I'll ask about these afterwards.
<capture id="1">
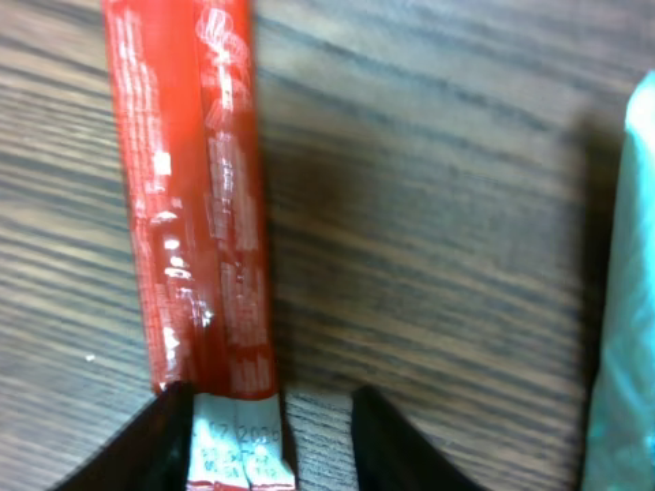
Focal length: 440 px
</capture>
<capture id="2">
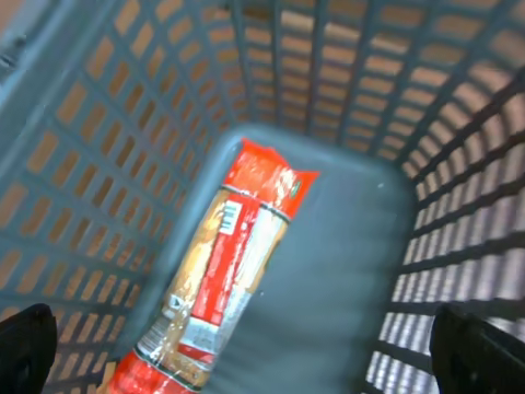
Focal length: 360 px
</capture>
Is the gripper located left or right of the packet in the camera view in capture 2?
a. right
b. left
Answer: a.
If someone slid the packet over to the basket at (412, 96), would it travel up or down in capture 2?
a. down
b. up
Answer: b.
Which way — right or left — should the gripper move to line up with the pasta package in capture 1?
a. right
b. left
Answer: b.
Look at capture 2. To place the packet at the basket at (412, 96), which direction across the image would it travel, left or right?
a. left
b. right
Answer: b.
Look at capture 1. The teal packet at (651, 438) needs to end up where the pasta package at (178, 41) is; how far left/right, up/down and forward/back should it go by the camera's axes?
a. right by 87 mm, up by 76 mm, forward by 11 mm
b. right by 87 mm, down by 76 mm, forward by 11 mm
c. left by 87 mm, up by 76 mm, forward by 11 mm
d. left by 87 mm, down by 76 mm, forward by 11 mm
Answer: c.
